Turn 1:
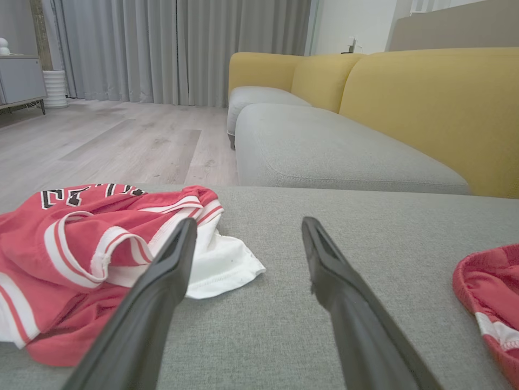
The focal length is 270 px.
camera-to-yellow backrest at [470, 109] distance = 77.0 cm
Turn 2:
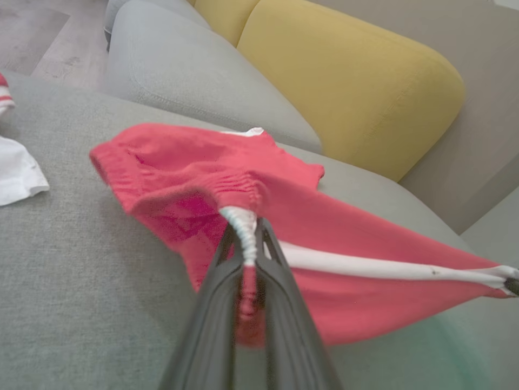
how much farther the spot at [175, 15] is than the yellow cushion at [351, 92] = 40.9 cm
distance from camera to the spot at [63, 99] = 28.6 cm
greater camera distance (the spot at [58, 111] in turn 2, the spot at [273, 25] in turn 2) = The spot at [273, 25] in turn 2
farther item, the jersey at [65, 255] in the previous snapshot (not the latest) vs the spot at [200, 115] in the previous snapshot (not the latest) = The spot at [200, 115] in the previous snapshot (not the latest)
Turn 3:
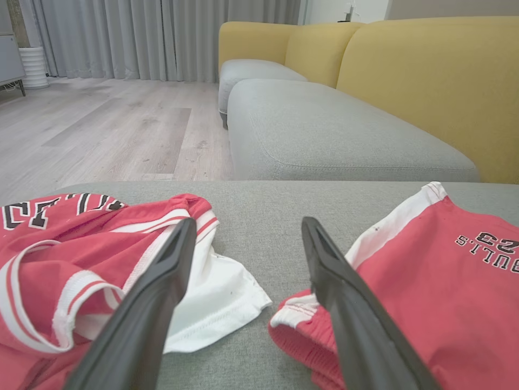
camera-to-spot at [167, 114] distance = 203.6 cm
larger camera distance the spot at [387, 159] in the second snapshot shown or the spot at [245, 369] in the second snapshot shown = The spot at [387, 159] in the second snapshot shown
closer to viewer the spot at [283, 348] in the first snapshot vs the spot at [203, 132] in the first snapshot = The spot at [283, 348] in the first snapshot
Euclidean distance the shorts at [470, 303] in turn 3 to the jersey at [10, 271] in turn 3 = 31.7 cm
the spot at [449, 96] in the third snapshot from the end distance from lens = 84.9 cm
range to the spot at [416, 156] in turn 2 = 86.7 cm
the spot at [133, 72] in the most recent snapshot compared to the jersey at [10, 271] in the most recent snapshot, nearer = The jersey at [10, 271] in the most recent snapshot
